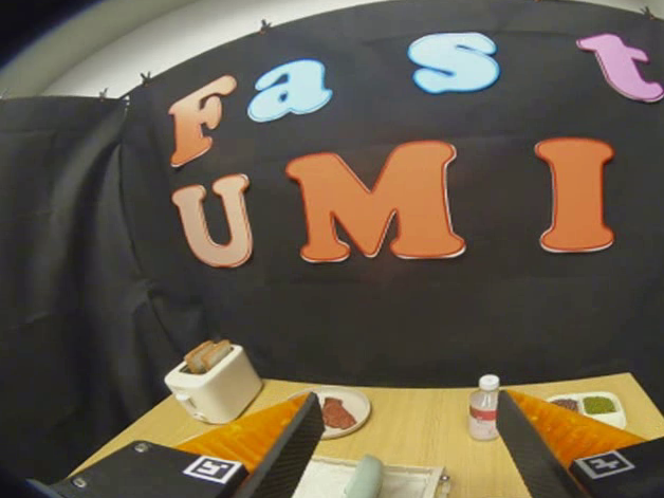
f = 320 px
Euclidean pixel (140, 350)–the big black cloth wall located at (453, 308) - 104 centimeters.
range to pixel (432, 309) - 70 centimeters.
light wooden table position in the image - (416, 429)
d_depth(pixel (205, 305), the white table located at (394, 291)) - Not in frame.
white cup pixel - White cup not visible.
